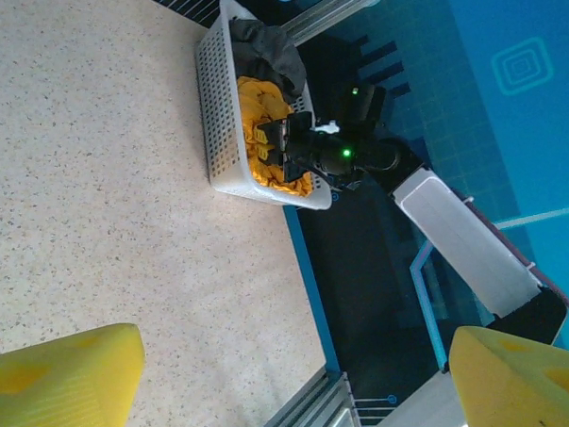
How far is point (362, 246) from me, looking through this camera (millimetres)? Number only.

745

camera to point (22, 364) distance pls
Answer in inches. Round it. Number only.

3

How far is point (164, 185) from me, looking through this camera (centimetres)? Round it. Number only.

52

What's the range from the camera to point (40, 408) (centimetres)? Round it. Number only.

6

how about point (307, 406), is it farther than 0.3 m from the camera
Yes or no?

yes

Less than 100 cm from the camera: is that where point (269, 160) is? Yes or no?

yes

